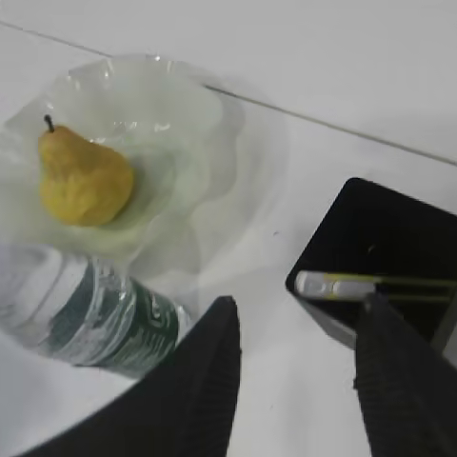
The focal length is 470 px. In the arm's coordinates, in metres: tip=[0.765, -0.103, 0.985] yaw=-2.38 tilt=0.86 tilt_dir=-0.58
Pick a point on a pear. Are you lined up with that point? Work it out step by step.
Pear: at (83, 176)
Going straight down, the gripper lands at: (371, 369)
Error right in the image ≈ -0.214 m
Error up in the image ≈ 0.150 m
Image right, in the arm's axes = (cos(yaw), sin(yaw)) = (cos(-2.38), sin(-2.38)) = (-0.724, -0.690)
Image up, in the arm's axes = (-sin(yaw), cos(yaw)) = (0.690, -0.724)
Move = error right * image right + error up * image up = -0.214 * (-0.724, -0.690) + 0.150 * (0.690, -0.724) = (0.258, 0.039) m
Goal = tip + move = (0.765, -0.103) + (0.258, 0.039) = (1.023, -0.064) m
Distance to move = sqrt(0.258^2 + 0.039^2) = 0.261 m
Lined up (within 0.02 m)? 0.261 >= 0.02, so no
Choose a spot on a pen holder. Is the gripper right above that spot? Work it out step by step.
Pen holder: at (392, 238)
Going straight down, the gripper lands at: (371, 369)
Error right in the image ≈ 0.024 m
Error up in the image ≈ 0.057 m
Image right, in the arm's axes = (cos(yaw), sin(yaw)) = (cos(-2.38), sin(-2.38)) = (-0.724, -0.690)
Image up, in the arm's axes = (-sin(yaw), cos(yaw)) = (0.690, -0.724)
Move = error right * image right + error up * image up = 0.024 * (-0.724, -0.690) + 0.057 * (0.690, -0.724) = (0.022, -0.058) m
Goal = tip + move = (0.765, -0.103) + (0.022, -0.058) = (0.787, -0.161) m
Distance to move = sqrt(0.022^2 + (-0.058)^2) = 0.062 m
Lined up (within 0.02 m)? 0.062 >= 0.02, so no
